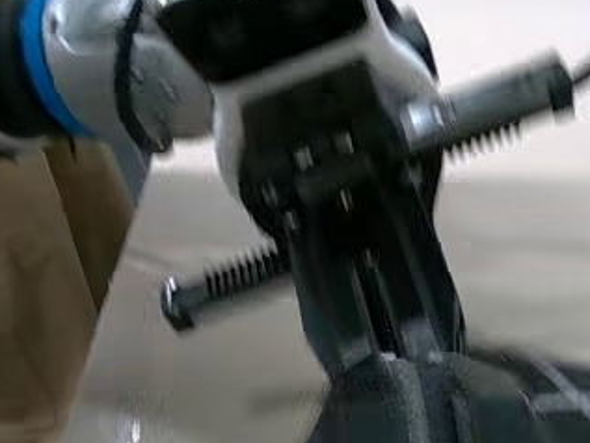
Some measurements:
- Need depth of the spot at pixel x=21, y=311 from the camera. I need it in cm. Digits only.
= 70.6
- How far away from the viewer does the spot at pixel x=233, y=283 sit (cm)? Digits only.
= 18.5
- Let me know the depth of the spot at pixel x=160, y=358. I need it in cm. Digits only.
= 27.3
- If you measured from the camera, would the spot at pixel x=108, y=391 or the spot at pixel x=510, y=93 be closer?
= spot at pixel x=510, y=93
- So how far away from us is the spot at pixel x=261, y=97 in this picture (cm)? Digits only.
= 18.4
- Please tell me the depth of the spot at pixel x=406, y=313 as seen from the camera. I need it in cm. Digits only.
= 15.7
